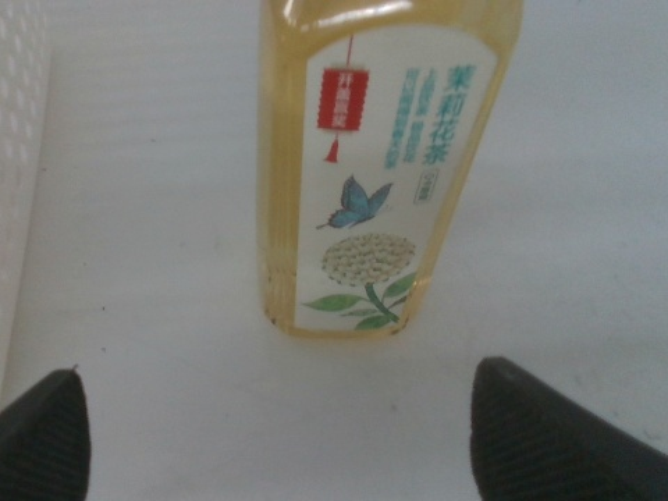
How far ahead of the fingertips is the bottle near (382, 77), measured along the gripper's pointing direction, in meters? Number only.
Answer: 0.045
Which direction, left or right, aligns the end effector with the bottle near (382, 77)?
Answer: right
